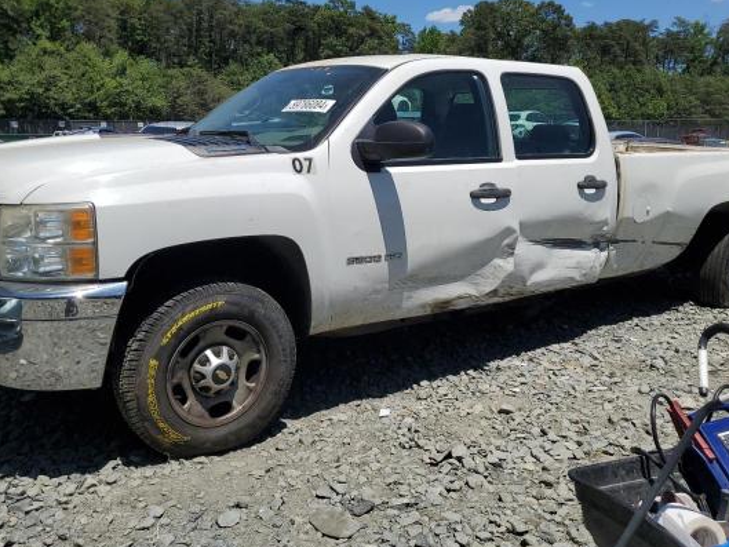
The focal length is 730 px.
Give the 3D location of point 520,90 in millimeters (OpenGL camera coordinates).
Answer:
(1005, 1183, -4664)

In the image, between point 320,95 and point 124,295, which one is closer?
point 124,295

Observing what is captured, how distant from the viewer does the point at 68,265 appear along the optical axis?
3020 millimetres

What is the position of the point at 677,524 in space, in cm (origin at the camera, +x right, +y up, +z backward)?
(95, -77, -223)

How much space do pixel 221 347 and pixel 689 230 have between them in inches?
156

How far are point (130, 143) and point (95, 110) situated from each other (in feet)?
203

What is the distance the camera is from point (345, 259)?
3.74 metres

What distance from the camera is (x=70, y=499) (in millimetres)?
3199

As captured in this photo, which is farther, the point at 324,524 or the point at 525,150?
the point at 525,150

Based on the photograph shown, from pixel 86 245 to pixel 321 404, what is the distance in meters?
1.74

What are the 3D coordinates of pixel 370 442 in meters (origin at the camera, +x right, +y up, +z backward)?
(0.03, -0.87, -3.75)

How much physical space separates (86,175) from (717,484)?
272 centimetres

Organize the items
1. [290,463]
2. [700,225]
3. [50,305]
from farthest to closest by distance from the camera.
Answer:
[700,225] > [290,463] > [50,305]

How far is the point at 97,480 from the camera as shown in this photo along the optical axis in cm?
334

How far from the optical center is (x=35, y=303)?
2989 mm

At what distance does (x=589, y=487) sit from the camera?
2.33 m

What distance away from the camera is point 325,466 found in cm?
352

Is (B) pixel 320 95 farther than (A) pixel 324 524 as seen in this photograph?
Yes

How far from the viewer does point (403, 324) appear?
14.1ft

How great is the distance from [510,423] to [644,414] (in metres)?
0.83

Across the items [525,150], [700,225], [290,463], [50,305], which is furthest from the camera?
[700,225]

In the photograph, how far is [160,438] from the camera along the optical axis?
11.0ft

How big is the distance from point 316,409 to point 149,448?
96cm
